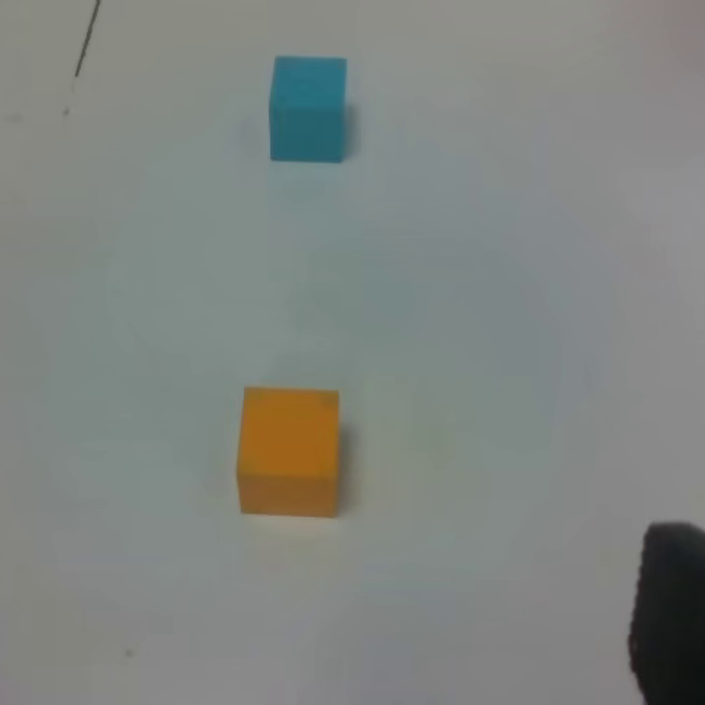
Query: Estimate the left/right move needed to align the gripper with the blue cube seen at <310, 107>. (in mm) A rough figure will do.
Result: right 31
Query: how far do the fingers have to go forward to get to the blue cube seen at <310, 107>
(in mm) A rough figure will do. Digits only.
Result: 394
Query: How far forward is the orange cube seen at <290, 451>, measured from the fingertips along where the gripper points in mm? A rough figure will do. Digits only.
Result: 214
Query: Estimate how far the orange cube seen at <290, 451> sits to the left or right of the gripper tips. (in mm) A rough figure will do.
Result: right 12
